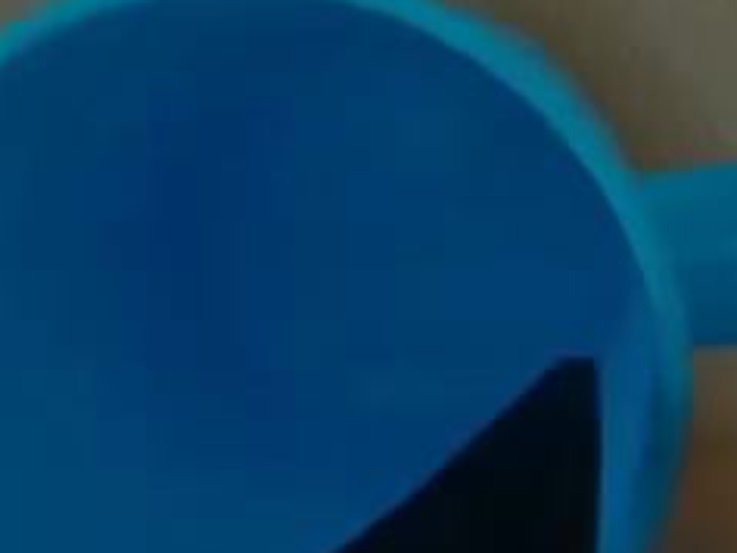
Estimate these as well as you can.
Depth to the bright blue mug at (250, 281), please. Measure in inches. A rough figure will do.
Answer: 6
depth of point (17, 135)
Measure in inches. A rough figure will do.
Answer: 4
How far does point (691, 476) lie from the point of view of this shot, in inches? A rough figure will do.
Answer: 8
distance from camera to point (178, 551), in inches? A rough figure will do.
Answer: 5
